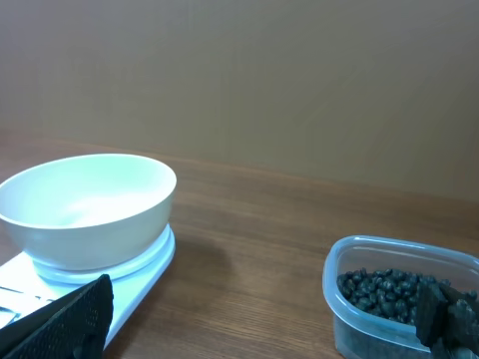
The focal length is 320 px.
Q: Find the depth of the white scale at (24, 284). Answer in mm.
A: ~305 millimeters.
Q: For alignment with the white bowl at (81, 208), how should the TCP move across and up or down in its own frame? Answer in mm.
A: Left: 229 millimeters; down: 122 millimeters.
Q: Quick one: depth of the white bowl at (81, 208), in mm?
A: ~387 millimeters.
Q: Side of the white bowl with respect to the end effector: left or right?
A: Left.
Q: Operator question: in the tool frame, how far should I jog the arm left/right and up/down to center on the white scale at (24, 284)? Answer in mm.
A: Left: 235 millimeters; down: 147 millimeters.
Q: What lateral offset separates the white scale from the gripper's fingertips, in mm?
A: Left: 235 millimeters.
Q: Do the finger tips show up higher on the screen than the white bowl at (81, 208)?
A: No.
